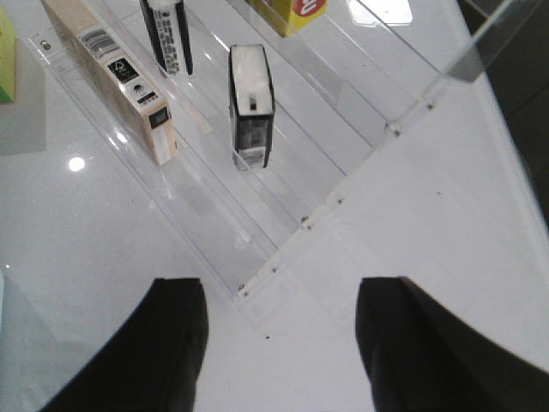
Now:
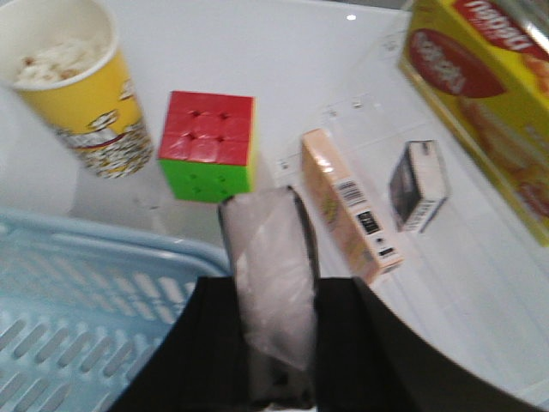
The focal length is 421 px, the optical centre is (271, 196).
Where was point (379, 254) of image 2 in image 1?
[138, 103]
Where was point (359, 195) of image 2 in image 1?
[111, 42]
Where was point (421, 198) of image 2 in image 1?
[153, 13]
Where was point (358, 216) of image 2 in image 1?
[110, 66]
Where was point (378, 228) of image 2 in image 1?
[135, 74]
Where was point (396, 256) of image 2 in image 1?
[158, 100]
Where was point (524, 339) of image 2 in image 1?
[332, 170]
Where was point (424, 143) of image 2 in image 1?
out of view
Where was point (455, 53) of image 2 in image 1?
out of view
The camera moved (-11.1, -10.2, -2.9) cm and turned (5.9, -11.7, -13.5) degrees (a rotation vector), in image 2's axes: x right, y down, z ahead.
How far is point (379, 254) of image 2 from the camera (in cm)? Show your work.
Same point in image 1: (138, 103)
Lens distortion: small
Corrected for the turn = (138, 103) rotated by (-5.9, 11.7, 13.5) degrees = (248, 133)
Disparity in x = 248 - 379 = -131 px
Pixels from centre = 248 - 271 = -23 px
Depth = (focal length * move right - pixels from centre * move ahead) / disparity = (421 * (-11.1) - (-23) * (-2.9)) / (-131) = (-4673.1 - 66.7) / (-131) = -4739.8 / (-131) = 36.2 cm
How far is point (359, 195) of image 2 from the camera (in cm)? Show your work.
Same point in image 1: (111, 42)
Lens distortion: small
Corrected for the turn = (111, 42) rotated by (-5.9, 11.7, 13.5) degrees = (238, 74)
Disparity in x = 238 - 359 = -121 px
Pixels from centre = 238 - 271 = -33 px
Depth = (focal length * move right - pixels from centre * move ahead) / disparity = (421 * (-11.1) - (-33) * (-2.9)) / (-121) = (-4673.1 - 95.7) / (-121) = -4768.8 / (-121) = 39.4 cm
